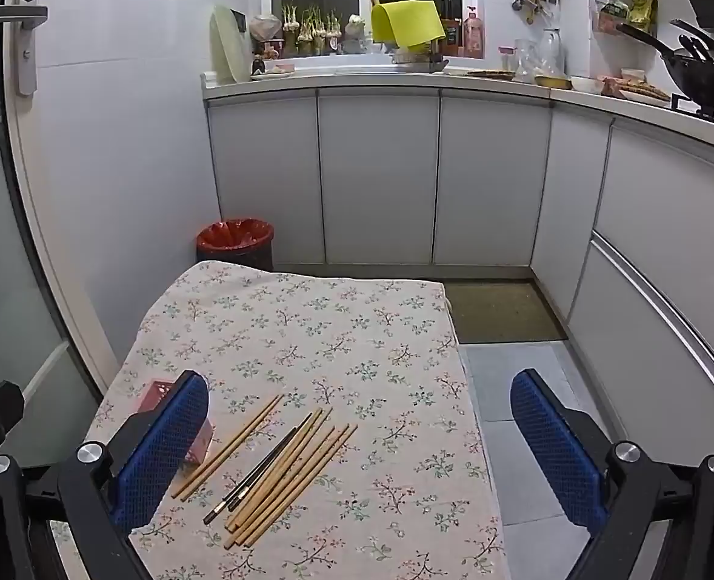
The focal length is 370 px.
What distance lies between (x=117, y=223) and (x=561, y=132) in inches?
51.56

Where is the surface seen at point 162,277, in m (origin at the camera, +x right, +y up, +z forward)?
(-0.554, 0.029, 0.961)

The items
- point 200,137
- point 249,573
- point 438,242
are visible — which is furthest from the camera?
point 438,242

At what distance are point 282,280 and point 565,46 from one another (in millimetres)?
1614

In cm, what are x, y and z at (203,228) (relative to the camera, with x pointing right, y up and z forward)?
(-53.3, 20.8, 121.2)

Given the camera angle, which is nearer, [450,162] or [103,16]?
[103,16]

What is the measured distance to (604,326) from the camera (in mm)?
824

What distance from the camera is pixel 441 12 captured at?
1424mm

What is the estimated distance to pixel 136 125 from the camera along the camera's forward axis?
0.766 m

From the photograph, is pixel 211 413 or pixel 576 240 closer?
pixel 211 413

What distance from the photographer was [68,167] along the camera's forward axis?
1.827 ft

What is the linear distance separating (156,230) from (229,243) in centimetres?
33.8

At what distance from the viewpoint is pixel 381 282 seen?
845 millimetres

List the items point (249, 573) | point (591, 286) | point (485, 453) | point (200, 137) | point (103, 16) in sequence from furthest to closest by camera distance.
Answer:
1. point (200, 137)
2. point (591, 286)
3. point (103, 16)
4. point (485, 453)
5. point (249, 573)

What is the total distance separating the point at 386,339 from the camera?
2.239 ft

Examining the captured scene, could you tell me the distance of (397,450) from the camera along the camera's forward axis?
480 millimetres

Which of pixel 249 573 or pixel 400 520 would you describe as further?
pixel 400 520

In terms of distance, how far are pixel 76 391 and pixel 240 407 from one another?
29.8 cm

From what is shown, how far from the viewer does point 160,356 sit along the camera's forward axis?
63.4 cm

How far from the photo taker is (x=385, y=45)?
148.5 cm

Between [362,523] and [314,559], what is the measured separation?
7.5 centimetres

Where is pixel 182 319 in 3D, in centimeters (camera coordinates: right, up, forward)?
(-36.2, -6.5, 71.8)

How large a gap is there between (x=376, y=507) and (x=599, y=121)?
1014 millimetres
